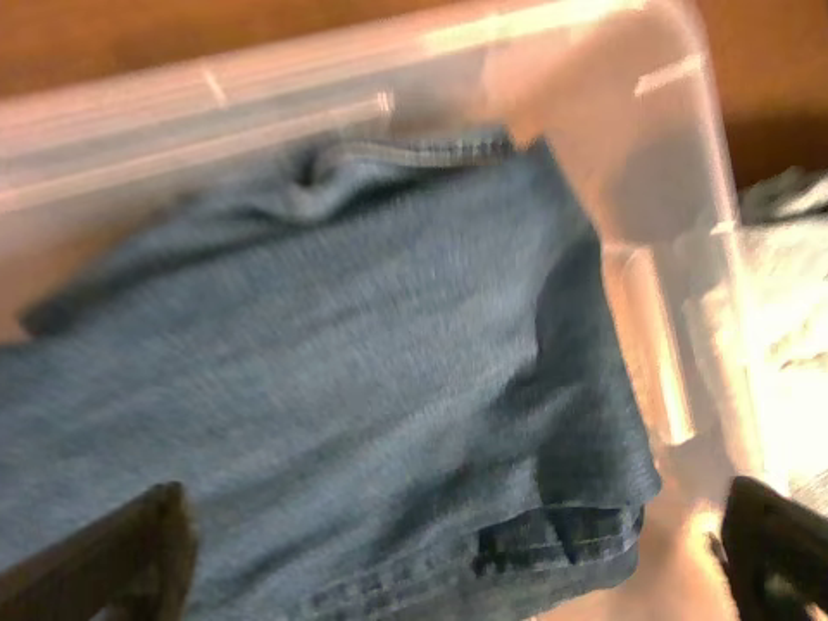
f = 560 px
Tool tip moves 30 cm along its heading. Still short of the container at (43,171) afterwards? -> No.
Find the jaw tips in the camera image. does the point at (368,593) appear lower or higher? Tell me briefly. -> In the camera image, the point at (368,593) appears lower than the jaw tips.
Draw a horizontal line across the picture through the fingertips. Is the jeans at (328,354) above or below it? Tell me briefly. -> The jeans at (328,354) appears above the fingertips in the picture.
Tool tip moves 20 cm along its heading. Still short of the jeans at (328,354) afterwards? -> No.
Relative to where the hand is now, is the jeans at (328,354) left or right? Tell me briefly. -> Left, no doubt.
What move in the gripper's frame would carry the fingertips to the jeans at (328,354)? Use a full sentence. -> You'd move 5.2 cm to the left, 4.0 cm down and 12.1 cm forward.
